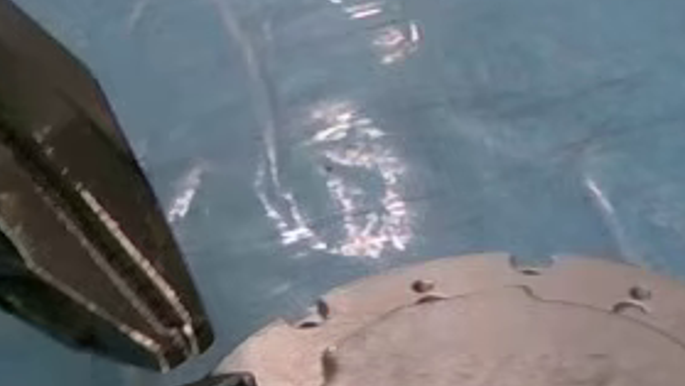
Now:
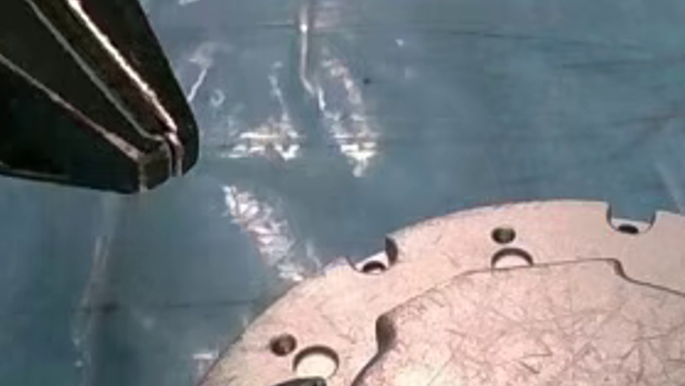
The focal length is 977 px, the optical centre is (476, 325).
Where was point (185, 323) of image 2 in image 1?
out of view
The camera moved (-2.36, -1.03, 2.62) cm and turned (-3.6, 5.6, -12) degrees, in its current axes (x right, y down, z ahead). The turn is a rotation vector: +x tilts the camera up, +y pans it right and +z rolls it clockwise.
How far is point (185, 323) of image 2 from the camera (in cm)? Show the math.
In image 1: out of view, so can't triangulate
Depth ≈ 15.1 cm
